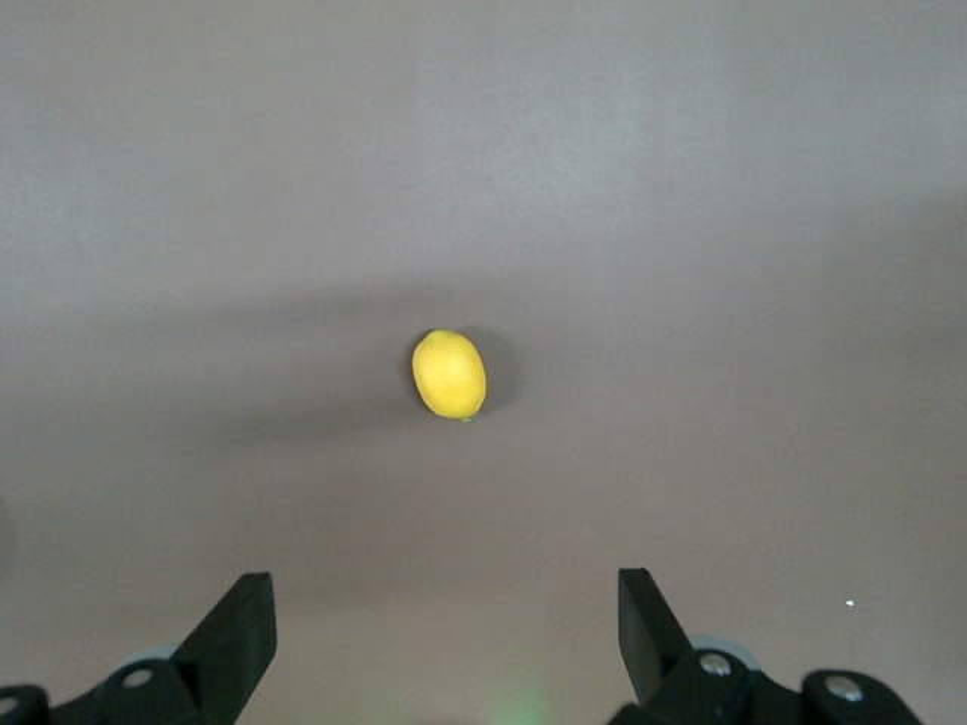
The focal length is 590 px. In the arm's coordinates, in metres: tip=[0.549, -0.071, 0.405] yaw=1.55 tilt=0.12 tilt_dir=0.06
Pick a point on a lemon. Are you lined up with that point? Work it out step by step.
Lemon: pixel (447, 366)
Where the gripper would land: (467, 330)
Offset right in the picture ~ -0.017 m
Offset up in the picture ~ -0.022 m
Picture right, in the arm's axes = (cos(yaw), sin(yaw)) = (cos(1.55), sin(1.55)) = (0.021, 1.000)
Picture up, in the arm's axes = (-sin(yaw), cos(yaw)) = (-1.000, 0.021)
Move = offset right * picture right + offset up * picture up = -0.017 * (0.021, 1.000) + (-0.022) * (-1.000, 0.021) = (0.022, -0.017) m
New position = tip + move = (0.549, -0.071) + (0.022, -0.017) = (0.571, -0.088) m
Length of the move = sqrt(0.022**2 + (-0.017)**2) = 0.028 m
Lined up (within 0.02 m)? 0.028 >= 0.02, so no
